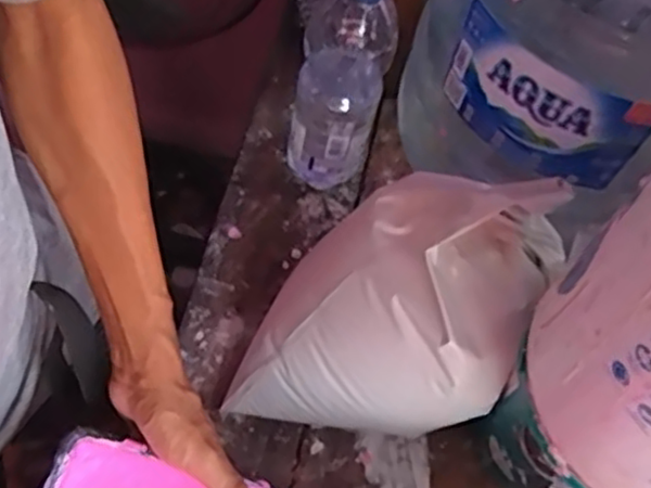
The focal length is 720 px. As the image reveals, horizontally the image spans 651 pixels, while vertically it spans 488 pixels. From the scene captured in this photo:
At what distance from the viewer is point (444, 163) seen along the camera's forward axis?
0.601m

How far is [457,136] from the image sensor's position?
569mm

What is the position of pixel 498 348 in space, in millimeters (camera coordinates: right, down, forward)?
(116, 71, 494)

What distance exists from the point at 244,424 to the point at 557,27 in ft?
1.168

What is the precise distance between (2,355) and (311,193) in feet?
1.130

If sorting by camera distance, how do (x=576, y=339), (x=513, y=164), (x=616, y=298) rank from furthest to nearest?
1. (x=513, y=164)
2. (x=576, y=339)
3. (x=616, y=298)

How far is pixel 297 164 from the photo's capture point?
0.661m

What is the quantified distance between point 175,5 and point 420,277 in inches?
25.71

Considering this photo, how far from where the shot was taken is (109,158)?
405mm

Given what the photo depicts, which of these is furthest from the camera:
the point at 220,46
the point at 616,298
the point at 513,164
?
the point at 220,46

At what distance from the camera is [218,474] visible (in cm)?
43.2

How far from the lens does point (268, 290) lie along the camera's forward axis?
0.618 m

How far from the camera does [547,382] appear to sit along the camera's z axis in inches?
16.04

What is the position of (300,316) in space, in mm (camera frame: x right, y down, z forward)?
(-20, 55, 547)

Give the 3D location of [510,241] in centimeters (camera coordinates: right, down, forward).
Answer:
(13.1, -0.2, 52.7)

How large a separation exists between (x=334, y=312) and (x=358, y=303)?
0.022 m

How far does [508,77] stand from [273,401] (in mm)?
285

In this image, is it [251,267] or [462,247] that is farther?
[251,267]

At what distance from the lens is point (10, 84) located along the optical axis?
0.396m

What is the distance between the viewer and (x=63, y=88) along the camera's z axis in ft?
1.271

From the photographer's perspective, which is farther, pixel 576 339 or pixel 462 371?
pixel 462 371

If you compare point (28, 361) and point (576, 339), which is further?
point (28, 361)

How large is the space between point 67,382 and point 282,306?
0.168 meters
